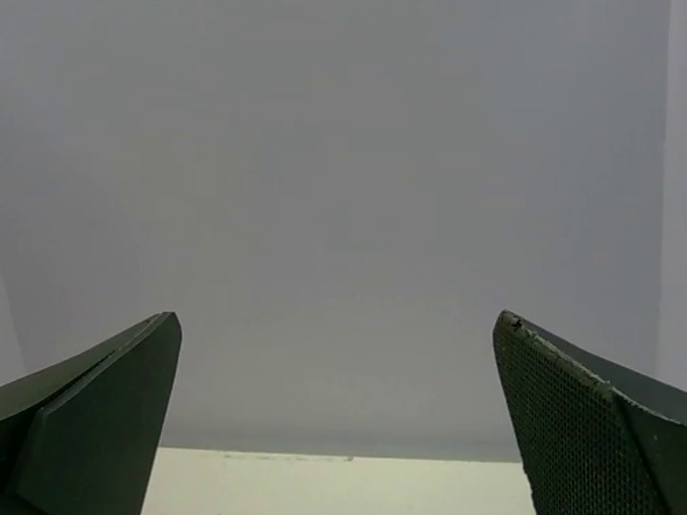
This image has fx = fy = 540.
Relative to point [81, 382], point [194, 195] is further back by 33.1 inches.
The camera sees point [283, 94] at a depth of 33.4 inches.
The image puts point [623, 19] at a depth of 28.6 inches.
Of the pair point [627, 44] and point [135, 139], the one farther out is point [135, 139].
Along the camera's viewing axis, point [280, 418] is 40.6 inches out.
